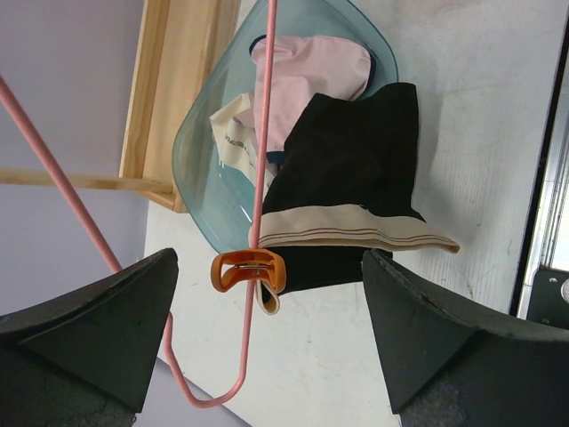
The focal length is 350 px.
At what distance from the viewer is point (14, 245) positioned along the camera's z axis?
637 mm

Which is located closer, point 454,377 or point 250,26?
point 454,377

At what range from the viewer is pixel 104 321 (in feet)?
0.298

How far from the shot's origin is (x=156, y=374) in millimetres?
718

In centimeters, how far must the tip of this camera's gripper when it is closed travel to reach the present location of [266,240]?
5.9

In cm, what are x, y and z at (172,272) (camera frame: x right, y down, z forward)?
(-4.6, 2.3, 14.4)

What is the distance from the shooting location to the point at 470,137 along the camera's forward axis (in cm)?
37.7

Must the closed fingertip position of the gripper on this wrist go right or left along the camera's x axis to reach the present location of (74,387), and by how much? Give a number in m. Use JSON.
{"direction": "left", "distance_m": 0.042}

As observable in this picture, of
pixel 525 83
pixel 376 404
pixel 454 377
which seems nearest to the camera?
pixel 454 377

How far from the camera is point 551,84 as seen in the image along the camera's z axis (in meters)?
0.333

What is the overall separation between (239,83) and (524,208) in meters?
0.413

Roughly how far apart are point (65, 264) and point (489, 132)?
30.32 inches

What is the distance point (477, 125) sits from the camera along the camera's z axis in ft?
1.222

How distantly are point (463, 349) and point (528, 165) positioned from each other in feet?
1.163

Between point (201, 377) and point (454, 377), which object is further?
point (201, 377)

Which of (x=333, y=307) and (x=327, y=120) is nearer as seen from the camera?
(x=327, y=120)

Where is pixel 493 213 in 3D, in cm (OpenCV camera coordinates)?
(22.1, -0.4, 36.3)

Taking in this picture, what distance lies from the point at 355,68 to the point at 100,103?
545 mm

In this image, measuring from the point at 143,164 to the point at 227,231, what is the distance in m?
0.363

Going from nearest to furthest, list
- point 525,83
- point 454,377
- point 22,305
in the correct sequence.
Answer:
point 454,377, point 525,83, point 22,305

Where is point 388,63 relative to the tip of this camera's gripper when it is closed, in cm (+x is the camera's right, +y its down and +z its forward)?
(11.5, -17.6, 21.0)

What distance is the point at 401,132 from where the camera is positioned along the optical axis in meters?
0.361

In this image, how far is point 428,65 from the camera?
40.5cm

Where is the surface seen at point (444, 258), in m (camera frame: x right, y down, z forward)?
(0.183, 0.046, 0.395)

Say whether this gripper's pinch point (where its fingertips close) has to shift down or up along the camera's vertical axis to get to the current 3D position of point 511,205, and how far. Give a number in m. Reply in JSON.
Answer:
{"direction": "up", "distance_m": 0.029}

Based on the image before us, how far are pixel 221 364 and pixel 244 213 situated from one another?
0.912ft

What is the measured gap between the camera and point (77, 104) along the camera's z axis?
0.681 m
